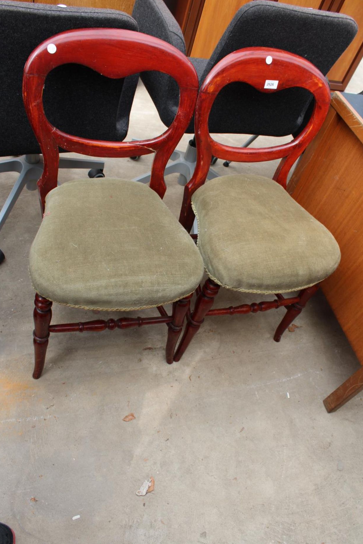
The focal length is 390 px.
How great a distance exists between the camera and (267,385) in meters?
1.26

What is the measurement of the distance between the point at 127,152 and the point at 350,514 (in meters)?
1.14

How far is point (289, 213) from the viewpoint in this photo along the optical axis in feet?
3.68

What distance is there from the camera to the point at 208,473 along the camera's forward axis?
1.03 meters

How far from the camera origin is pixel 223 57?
1.05 metres

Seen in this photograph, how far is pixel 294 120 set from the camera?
1508mm

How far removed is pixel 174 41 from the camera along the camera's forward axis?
3.93ft

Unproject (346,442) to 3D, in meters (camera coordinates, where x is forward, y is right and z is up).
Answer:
(1.17, 0.50, -0.51)

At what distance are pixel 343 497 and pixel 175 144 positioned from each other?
3.53ft

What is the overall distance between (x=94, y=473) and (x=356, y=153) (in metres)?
1.18

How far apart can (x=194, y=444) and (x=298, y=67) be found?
1.08 metres

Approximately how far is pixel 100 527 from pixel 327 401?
754 millimetres

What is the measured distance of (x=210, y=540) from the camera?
93 centimetres

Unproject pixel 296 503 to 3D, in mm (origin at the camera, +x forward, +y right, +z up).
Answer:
(1021, 301, -607)

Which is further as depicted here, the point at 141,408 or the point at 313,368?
the point at 313,368

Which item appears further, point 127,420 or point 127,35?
point 127,420

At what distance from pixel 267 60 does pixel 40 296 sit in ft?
2.76

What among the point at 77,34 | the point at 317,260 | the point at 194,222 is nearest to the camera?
the point at 77,34

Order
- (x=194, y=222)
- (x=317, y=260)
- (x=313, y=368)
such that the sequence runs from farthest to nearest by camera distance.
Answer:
(x=194, y=222)
(x=313, y=368)
(x=317, y=260)

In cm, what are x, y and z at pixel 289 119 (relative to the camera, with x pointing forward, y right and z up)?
(149, 42, 59)

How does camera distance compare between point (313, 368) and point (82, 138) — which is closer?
point (82, 138)

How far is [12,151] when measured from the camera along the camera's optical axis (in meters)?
1.21

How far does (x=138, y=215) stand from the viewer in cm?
99
